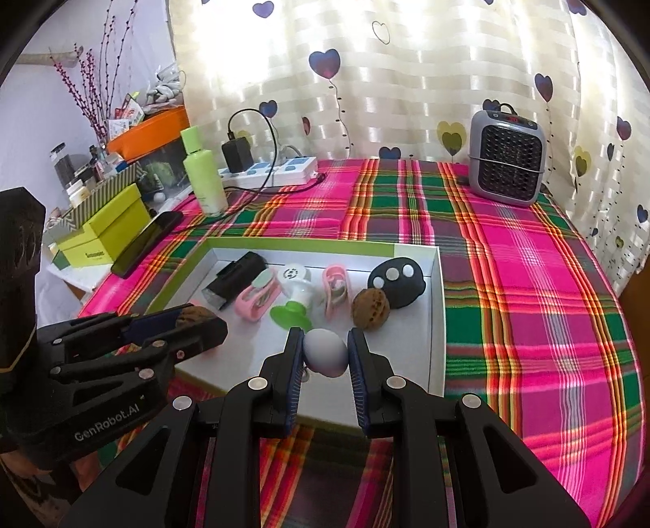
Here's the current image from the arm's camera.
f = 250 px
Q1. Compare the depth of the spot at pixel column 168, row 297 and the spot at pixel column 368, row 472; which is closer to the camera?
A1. spot at pixel column 368, row 472

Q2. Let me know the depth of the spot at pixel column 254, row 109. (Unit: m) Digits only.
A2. 0.473

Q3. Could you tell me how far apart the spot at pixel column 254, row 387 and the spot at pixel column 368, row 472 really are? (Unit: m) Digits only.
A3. 0.100

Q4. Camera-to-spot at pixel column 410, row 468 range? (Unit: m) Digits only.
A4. 0.043

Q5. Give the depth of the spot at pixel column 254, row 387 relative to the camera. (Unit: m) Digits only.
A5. 0.075

